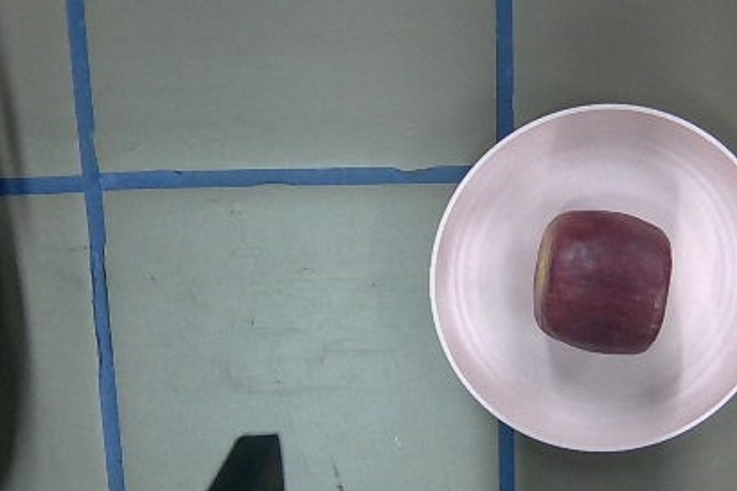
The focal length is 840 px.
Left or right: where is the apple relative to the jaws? I'd say right.
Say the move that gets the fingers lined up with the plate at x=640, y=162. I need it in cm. Adjust 7.6 centimeters to the right and 2.1 centimeters up.
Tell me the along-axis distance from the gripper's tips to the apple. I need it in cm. 25.8 centimeters ahead.
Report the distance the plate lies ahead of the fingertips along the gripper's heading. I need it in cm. 33.3 centimeters.
